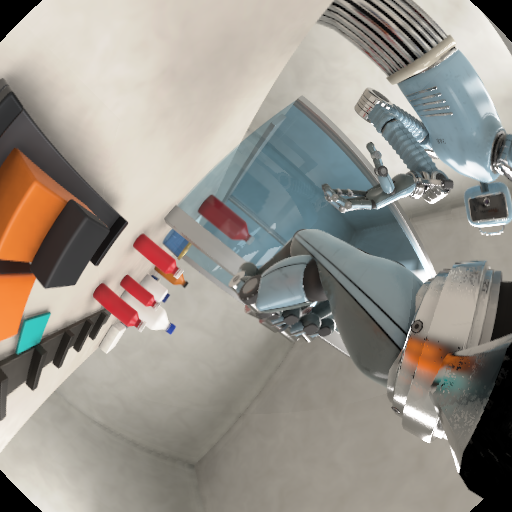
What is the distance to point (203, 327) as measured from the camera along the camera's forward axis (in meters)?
2.55

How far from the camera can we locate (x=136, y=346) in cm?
219.9

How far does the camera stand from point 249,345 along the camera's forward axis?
2.75 meters

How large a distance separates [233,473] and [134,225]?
3396 millimetres

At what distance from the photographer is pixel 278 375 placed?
8.921 ft

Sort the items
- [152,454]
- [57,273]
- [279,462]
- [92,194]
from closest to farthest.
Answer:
[57,273] < [92,194] < [279,462] < [152,454]

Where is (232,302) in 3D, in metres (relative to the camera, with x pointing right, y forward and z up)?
(-0.325, 2.718, -0.644)

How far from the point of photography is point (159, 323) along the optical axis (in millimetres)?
597

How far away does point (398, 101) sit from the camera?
4.183 feet

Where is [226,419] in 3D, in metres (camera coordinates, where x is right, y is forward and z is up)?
(-0.483, 2.500, -2.675)

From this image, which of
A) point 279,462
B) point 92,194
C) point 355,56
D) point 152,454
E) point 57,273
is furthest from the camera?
point 152,454

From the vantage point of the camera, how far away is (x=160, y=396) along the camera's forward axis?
2.21 meters

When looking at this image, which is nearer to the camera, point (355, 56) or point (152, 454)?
point (355, 56)

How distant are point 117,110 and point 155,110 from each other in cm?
5.3

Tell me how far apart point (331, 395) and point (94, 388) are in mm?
3309

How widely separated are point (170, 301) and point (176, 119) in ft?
8.45

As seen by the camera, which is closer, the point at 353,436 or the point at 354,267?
the point at 354,267

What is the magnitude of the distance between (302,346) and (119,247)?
9.831ft

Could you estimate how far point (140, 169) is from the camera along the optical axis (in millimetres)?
215

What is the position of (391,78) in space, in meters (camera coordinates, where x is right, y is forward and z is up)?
(0.362, 0.295, 0.474)

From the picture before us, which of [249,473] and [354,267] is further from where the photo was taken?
[249,473]

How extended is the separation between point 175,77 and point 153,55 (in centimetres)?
4.8

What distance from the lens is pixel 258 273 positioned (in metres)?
0.18
